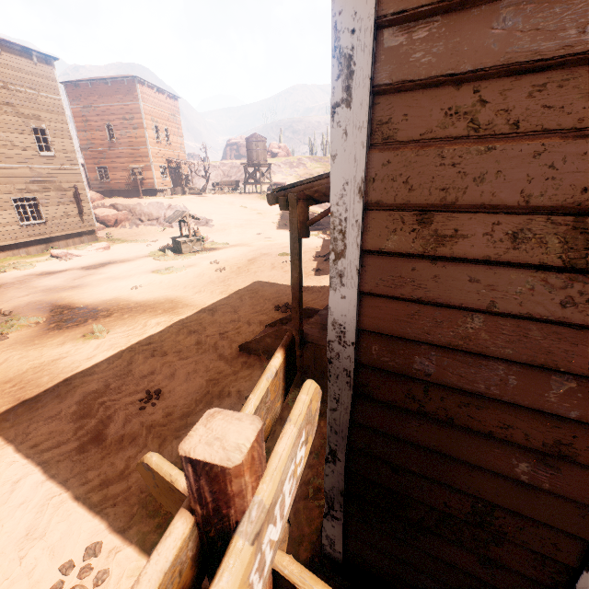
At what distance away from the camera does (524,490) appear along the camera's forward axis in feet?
4.79

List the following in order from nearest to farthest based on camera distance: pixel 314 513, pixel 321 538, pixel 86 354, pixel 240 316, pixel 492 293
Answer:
pixel 492 293 → pixel 321 538 → pixel 314 513 → pixel 86 354 → pixel 240 316

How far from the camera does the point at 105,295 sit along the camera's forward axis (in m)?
10.9

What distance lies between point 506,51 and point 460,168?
36cm

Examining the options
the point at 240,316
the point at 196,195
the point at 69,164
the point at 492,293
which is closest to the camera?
the point at 492,293

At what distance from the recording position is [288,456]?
0.86 meters

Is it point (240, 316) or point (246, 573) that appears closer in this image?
point (246, 573)

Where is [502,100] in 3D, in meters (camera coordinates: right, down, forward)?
(0.73, -0.68, 1.03)

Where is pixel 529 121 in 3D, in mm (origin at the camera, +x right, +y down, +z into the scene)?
(810, -595, 1015)

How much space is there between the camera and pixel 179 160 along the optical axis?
3381 cm

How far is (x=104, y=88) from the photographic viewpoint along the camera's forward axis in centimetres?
2941

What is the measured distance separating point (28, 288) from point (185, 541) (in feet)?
51.5

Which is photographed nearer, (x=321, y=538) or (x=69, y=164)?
(x=321, y=538)

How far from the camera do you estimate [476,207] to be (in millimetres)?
1163

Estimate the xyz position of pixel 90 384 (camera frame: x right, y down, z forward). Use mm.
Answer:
(-4280, 1884, 6184)

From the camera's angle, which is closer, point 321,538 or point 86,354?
point 321,538

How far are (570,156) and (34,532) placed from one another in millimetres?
5896

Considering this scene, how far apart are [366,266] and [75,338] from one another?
30.3 ft

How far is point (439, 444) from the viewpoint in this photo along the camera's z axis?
5.20ft

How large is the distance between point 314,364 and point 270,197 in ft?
10.5

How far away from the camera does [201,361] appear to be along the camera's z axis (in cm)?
686

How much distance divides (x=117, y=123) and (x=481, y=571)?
3967cm

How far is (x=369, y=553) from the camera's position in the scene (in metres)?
2.18
